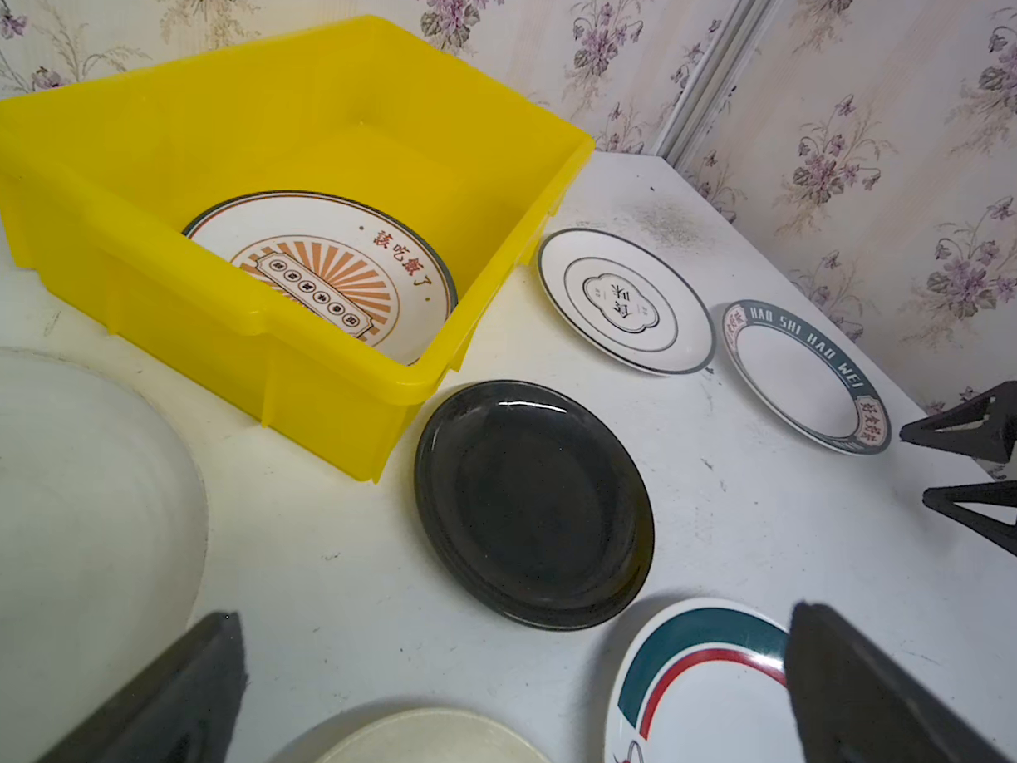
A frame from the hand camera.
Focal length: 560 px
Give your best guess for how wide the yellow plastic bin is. 9.6 inches
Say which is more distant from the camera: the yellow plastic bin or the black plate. The yellow plastic bin
